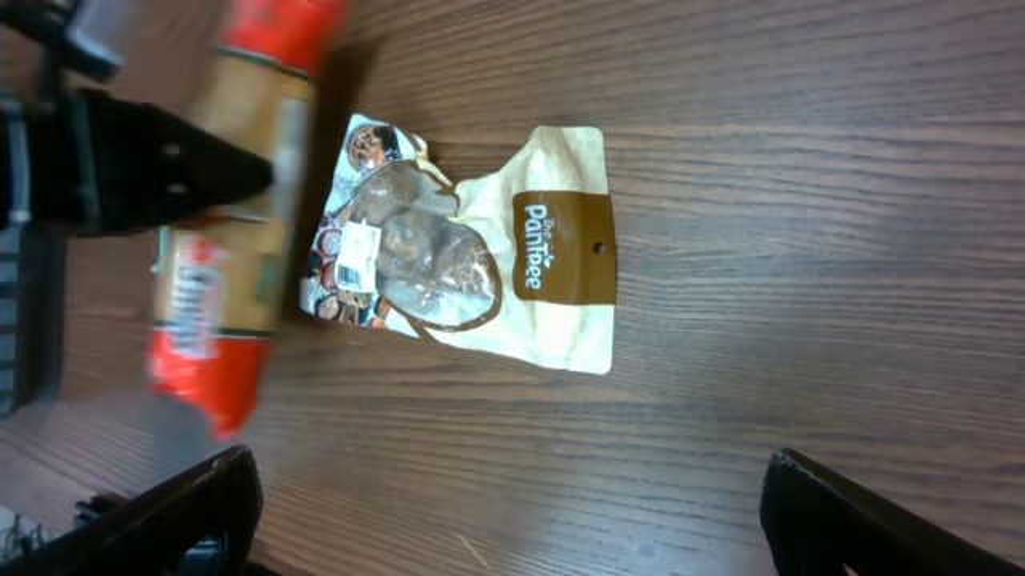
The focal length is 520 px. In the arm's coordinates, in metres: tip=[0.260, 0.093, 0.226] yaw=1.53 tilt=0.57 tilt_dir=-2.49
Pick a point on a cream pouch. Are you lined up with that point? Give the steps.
Cream pouch: pixel (562, 160)
Where the gripper would land: (660, 344)
Offset right in the picture: about -0.055 m
Offset up in the picture: about 0.112 m
Picture right, in the arm's axes = (cos(yaw), sin(yaw)) = (cos(1.53), sin(1.53)) = (0.041, 0.999)
Picture up, in the arm's axes = (-sin(yaw), cos(yaw)) = (-0.999, 0.041)
Move = offset right * picture right + offset up * picture up = -0.055 * (0.041, 0.999) + 0.112 * (-0.999, 0.041) = (-0.114, -0.050) m
Goal = tip + move = (0.260, 0.093) + (-0.114, -0.050) = (0.146, 0.043) m
Length of the move = sqrt((-0.114)^2 + (-0.050)^2) = 0.124 m
Lined up (within 0.02 m)? 0.124 >= 0.02, so no
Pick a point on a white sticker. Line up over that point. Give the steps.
White sticker: pixel (356, 248)
Where the gripper would land: (660, 344)
Offset right in the picture: about -0.201 m
Offset up in the picture: about 0.061 m
Picture right, in the arm's axes = (cos(yaw), sin(yaw)) = (cos(1.53), sin(1.53)) = (0.041, 0.999)
Picture up, in the arm's axes = (-sin(yaw), cos(yaw)) = (-0.999, 0.041)
Move = offset right * picture right + offset up * picture up = -0.201 * (0.041, 0.999) + 0.061 * (-0.999, 0.041) = (-0.069, -0.198) m
Goal = tip + move = (0.260, 0.093) + (-0.069, -0.198) = (0.191, -0.105) m
Length of the move = sqrt((-0.069)^2 + (-0.198)^2) = 0.210 m
Lined up before the move (within 0.02 m)? 0.210 >= 0.02, so no
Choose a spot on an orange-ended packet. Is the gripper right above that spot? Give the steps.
Orange-ended packet: pixel (209, 304)
Where the gripper would land: (660, 344)
Offset right in the picture: about -0.272 m
Offset up in the picture: about 0.022 m
Picture right, in the arm's axes = (cos(yaw), sin(yaw)) = (cos(1.53), sin(1.53)) = (0.041, 0.999)
Picture up, in the arm's axes = (-sin(yaw), cos(yaw)) = (-0.999, 0.041)
Move = offset right * picture right + offset up * picture up = -0.272 * (0.041, 0.999) + 0.022 * (-0.999, 0.041) = (-0.033, -0.271) m
Goal = tip + move = (0.260, 0.093) + (-0.033, -0.271) = (0.227, -0.178) m
Length of the move = sqrt((-0.033)^2 + (-0.271)^2) = 0.273 m
Lined up (within 0.02 m)? 0.273 >= 0.02, so no
